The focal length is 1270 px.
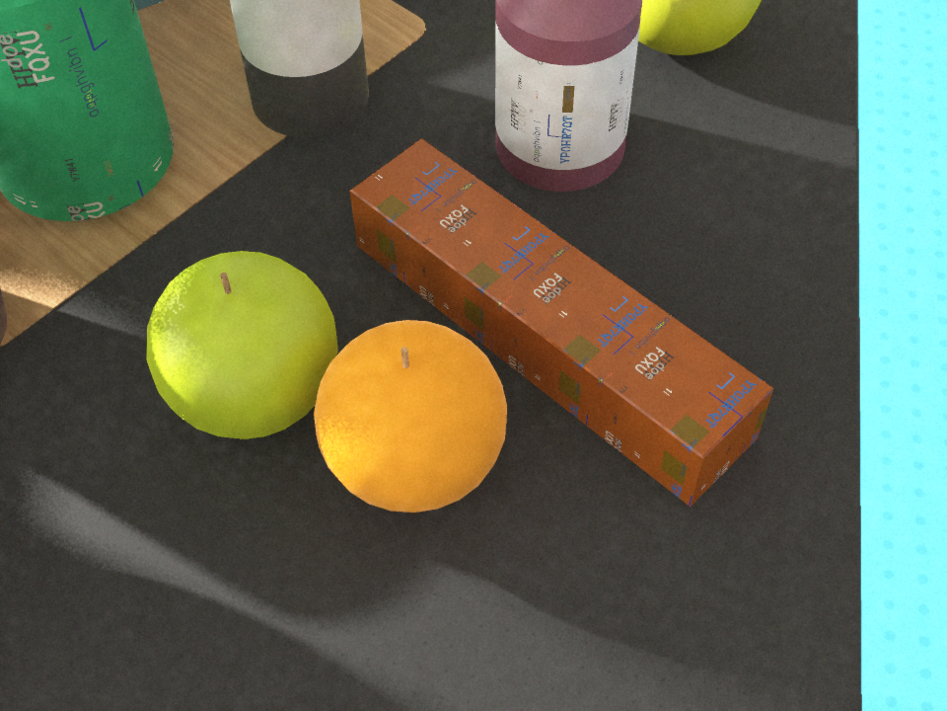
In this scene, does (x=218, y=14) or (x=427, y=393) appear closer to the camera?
(x=427, y=393)

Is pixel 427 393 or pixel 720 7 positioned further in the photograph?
pixel 720 7

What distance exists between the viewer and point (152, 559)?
499 millimetres

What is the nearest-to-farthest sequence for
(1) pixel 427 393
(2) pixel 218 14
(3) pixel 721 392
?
(1) pixel 427 393
(3) pixel 721 392
(2) pixel 218 14

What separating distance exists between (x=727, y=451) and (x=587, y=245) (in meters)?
0.134

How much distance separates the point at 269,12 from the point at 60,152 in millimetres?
111

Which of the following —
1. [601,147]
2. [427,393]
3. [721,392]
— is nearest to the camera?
[427,393]

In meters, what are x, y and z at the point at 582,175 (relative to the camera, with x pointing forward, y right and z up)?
(0.601, 0.052, 0.085)

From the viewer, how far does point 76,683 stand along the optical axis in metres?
0.471

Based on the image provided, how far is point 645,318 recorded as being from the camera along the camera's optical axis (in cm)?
51.5

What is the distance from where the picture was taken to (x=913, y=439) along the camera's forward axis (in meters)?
1.388

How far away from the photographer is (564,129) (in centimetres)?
57.5

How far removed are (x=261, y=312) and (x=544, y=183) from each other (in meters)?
0.180

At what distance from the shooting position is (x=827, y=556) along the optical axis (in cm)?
49.6

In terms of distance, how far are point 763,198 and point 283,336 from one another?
0.252 meters

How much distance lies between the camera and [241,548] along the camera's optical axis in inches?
19.75

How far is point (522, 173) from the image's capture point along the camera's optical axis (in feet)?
1.994

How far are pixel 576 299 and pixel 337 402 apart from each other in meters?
0.113

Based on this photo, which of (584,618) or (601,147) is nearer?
(584,618)

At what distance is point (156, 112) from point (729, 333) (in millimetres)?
281

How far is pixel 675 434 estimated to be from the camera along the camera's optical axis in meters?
0.484

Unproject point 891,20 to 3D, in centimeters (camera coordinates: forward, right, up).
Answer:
(178.3, 58.8, 47.1)

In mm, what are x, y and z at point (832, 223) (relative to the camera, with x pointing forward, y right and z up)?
(595, 168, 62)
